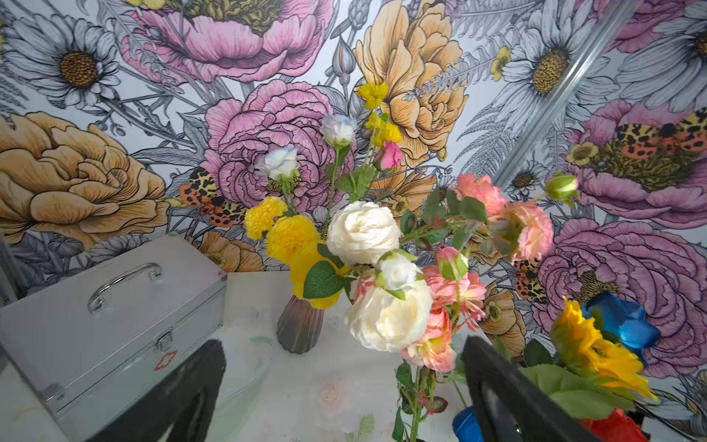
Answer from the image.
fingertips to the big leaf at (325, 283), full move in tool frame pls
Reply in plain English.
It's 2.1 cm left, 8.4 cm down and 13.3 cm forward.
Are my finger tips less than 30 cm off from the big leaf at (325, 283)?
Yes.
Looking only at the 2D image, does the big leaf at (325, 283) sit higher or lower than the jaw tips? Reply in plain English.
The big leaf at (325, 283) is higher in the 2D image.
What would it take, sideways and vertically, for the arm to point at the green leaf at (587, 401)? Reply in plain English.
I'd say 20.0 cm right and 13.4 cm down.
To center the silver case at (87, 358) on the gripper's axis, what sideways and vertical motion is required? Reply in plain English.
33.2 cm left and 21.0 cm down.
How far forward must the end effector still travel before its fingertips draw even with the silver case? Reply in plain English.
About 14.3 cm along the axis.
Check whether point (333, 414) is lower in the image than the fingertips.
Yes.
